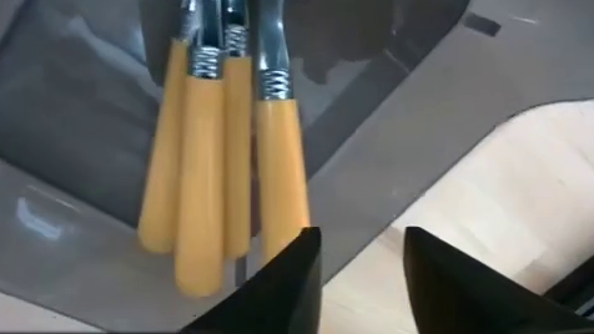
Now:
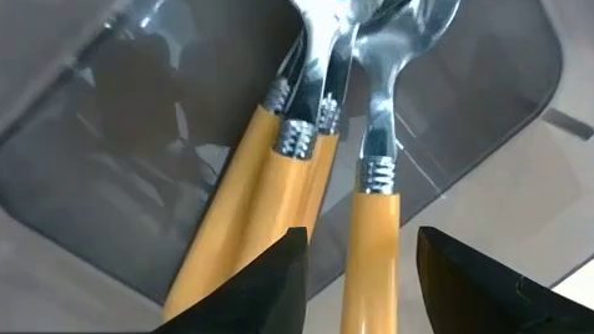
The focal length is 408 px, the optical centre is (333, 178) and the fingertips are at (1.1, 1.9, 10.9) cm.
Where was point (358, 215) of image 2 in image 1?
[261, 119]
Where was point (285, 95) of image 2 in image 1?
[191, 25]
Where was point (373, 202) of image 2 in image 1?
[273, 106]
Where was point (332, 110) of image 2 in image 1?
[238, 33]
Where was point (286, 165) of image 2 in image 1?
[203, 85]
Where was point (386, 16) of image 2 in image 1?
out of view
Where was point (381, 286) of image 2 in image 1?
[288, 177]
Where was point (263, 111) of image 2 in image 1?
[176, 41]
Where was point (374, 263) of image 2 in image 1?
[280, 160]
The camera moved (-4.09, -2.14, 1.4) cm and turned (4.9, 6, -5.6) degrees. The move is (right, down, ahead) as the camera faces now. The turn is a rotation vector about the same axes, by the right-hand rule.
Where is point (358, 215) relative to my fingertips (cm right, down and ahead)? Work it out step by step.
Match in image 1: (261, 119)
Lens distortion: small
Corrected for the turn = (261, 119) rotated by (-4.9, -6, 5.6) degrees = (221, 144)
Parallax in x = 221 - 358 = -137 px
Pixels from centre = 221 - 333 = -112 px
Depth = (focal length * move right - pixels from centre * move ahead) / parallax = (408 * (-4.09) - (-112) * 1.4) / (-137) = (-1668.72 - (-156.8)) / (-137) = -1511.92 / (-137) = 11.0 cm
Right of the camera = (x - centre x) * depth / focal length = (358 - 333) * 11.0 / 408 = 0.7 cm
Down from the camera = (y - centre y) * depth / focal length = (215 - 178) * 11.0 / 408 = 1.0 cm
Offset = (right, down, depth) - fingertips = (0.7, 1.0, 11.0) - (1.1, 1.9, 10.9) = (-0.4, -0.9, 0.1) cm
If I closed now, would that point be between the fingertips? yes
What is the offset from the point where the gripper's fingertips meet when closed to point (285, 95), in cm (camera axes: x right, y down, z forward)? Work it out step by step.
Match in image 1: (191, 25)
Lens distortion: small
Corrected for the turn = (191, 25) rotated by (-4.9, -6, 5.6) degrees = (161, 43)
Parallax in x = 161 - 285 = -124 px
Pixels from centre = 161 - 333 = -172 px
Depth = (focal length * move right - pixels from centre * move ahead) / parallax = (408 * (-4.09) - (-172) * 1.4) / (-124) = (-1668.72 - (-240.8)) / (-124) = -1427.92 / (-124) = 11.5 cm
Right of the camera = (x - centre x) * depth / focal length = (285 - 333) * 11.5 / 408 = -1.4 cm
Down from the camera = (y - centre y) * depth / focal length = (95 - 178) * 11.5 / 408 = -2.3 cm
Offset = (right, down, depth) - fingertips = (-1.4, -2.3, 11.5) - (1.1, 1.9, 10.9) = (-2.5, -4.2, 0.6) cm
If I closed now, would that point be between the fingertips? no
